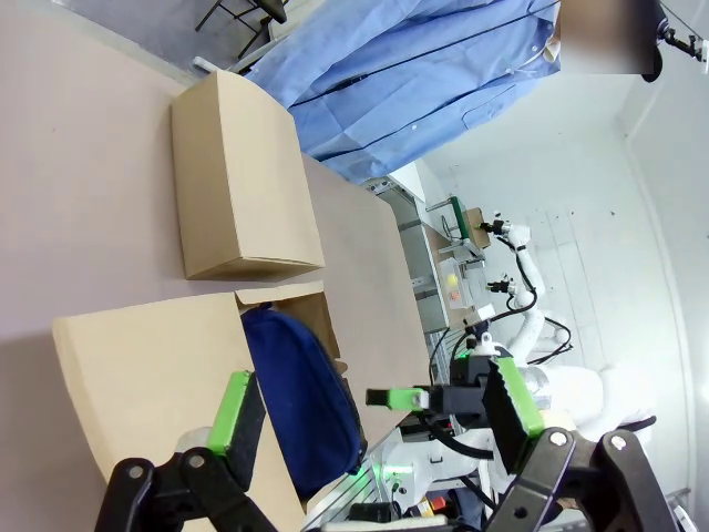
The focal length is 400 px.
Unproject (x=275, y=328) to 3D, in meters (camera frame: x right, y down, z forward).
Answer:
(-0.085, 0.061, 0.424)

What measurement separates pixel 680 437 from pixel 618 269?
1.577m

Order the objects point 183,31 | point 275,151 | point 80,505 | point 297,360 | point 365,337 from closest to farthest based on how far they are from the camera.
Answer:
point 80,505 < point 297,360 < point 275,151 < point 365,337 < point 183,31

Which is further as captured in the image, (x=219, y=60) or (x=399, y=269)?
(x=219, y=60)

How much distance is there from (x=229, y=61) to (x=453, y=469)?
2.372 m

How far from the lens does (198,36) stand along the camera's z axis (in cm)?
188.9

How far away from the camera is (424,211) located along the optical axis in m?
2.188

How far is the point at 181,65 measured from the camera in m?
1.738

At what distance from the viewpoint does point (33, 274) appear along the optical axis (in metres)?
0.263

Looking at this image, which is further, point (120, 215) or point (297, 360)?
point (297, 360)

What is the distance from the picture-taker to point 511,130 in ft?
10.262

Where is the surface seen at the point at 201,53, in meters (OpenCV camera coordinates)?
(-0.856, -1.217, 1.900)

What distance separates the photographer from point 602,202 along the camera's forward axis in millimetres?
3010

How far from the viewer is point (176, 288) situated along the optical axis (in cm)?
41.1

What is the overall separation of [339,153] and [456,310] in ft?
5.223

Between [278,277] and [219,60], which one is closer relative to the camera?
[278,277]

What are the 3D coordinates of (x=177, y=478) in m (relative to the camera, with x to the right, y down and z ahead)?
(-0.046, 0.054, 0.088)

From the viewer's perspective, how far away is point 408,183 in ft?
5.601

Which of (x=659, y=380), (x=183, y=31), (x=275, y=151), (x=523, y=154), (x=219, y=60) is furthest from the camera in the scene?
(x=523, y=154)

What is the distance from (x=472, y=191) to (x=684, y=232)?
1.950m

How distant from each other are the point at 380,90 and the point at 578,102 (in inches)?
117.05

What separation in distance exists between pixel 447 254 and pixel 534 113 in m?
1.637

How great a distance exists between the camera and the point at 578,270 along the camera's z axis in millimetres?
3025
